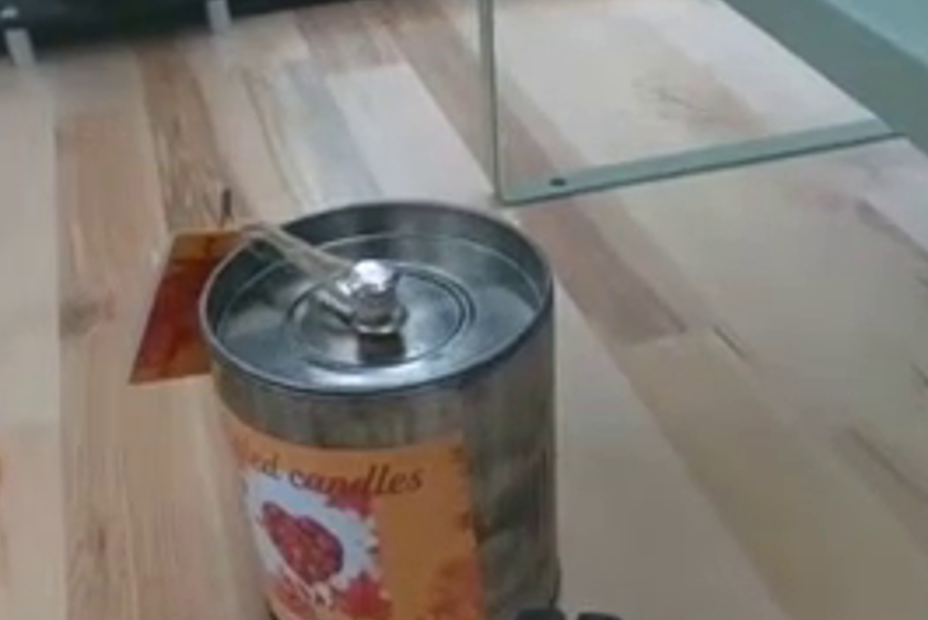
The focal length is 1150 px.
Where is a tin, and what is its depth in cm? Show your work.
Position in the image: (386, 355)
Edges: (236, 451), (551, 444)
Size in the image = sqrt((551 - 236)^2 + (451 - 444)^2) = 315 px
Physical size ≈ 6.6 cm
Distance from the camera = focal length * physical size / size in the image = 1150 * 6.6 / 315 = 24.1 cm
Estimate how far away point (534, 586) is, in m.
0.270
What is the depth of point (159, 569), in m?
0.306
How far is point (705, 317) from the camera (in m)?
0.383
